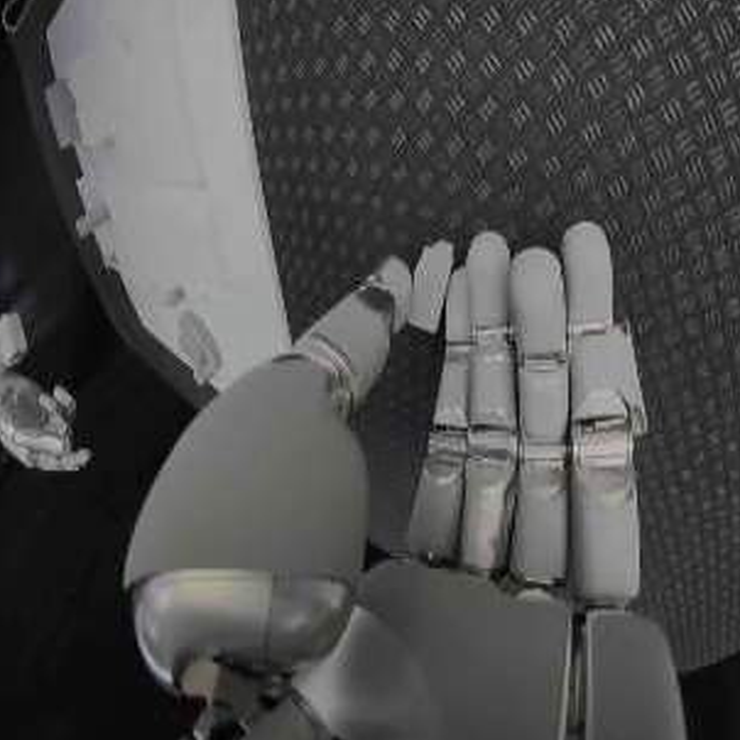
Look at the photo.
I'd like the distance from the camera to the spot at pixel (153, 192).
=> The spot at pixel (153, 192) sits about 9.2 inches away.
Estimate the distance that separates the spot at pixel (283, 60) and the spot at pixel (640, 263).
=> Estimated: 6.3 inches.
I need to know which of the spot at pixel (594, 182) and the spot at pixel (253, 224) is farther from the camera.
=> The spot at pixel (253, 224) is farther.
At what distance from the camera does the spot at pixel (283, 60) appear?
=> About 4.8 inches.
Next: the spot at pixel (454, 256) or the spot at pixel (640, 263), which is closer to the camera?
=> I'd say the spot at pixel (640, 263).
